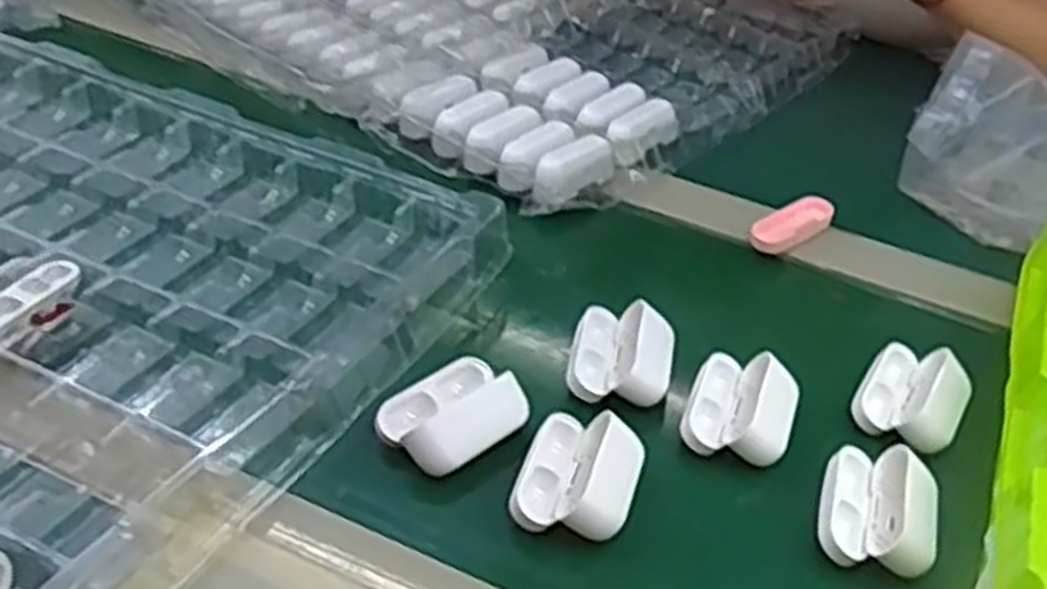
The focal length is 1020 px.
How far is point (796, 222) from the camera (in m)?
0.650
